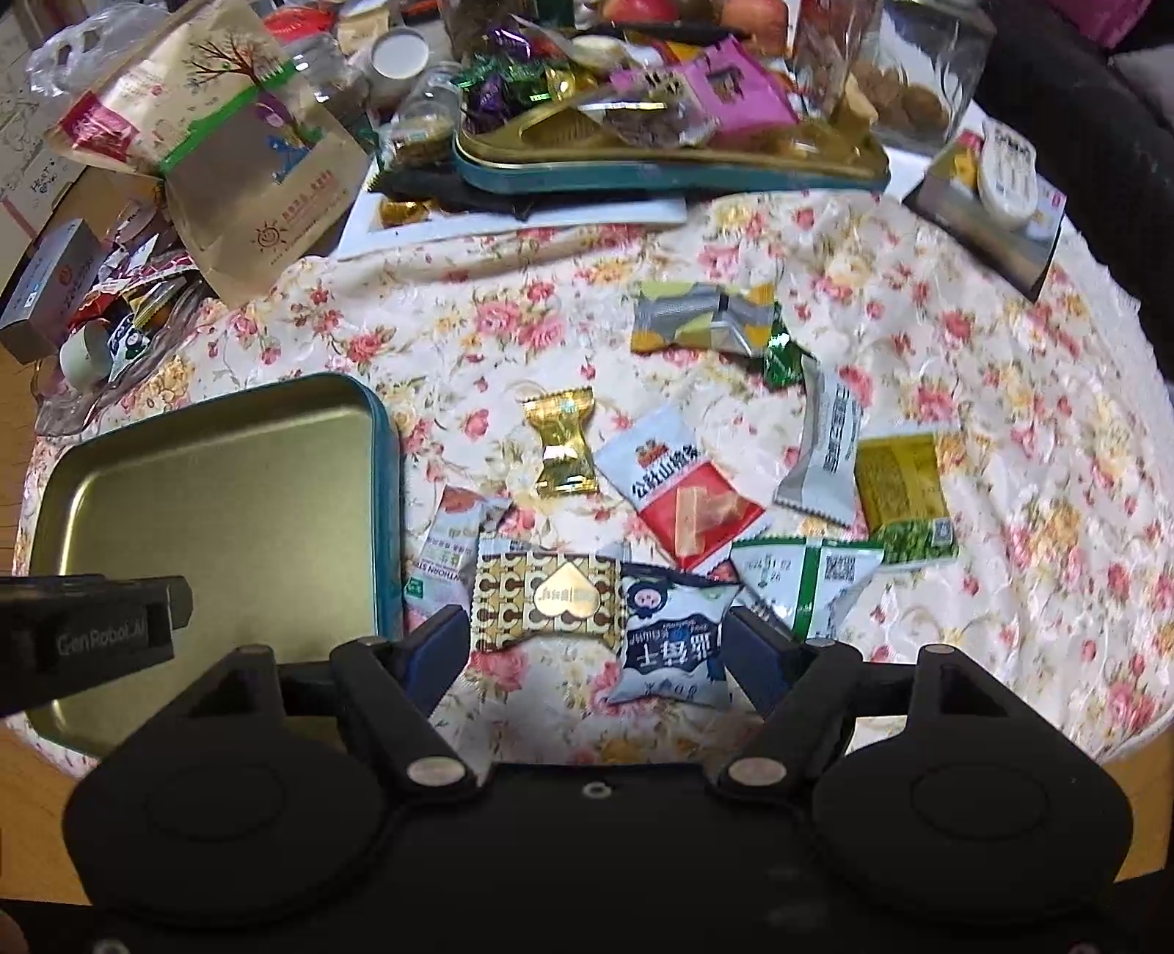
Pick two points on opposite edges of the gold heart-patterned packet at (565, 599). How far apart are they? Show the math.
Actual size ≈ 6.2 cm
Edge pixels: (472, 601), (620, 599)
Apparent size = √((620 − 472)² + (601 − 599)²) = 148 px
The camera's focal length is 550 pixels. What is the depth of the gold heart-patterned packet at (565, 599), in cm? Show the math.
Depth = focal length × actual size ÷ apparent size = 550 × 6.2 ÷ 148 = 23.0 cm
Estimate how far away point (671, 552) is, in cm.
23.4
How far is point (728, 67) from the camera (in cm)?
26.7
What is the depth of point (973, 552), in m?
0.222
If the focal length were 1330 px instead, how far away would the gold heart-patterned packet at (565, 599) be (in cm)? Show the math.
Depth = focal length × actual size ÷ apparent size = 1330 × 6.2 ÷ 148 = 55.7 cm
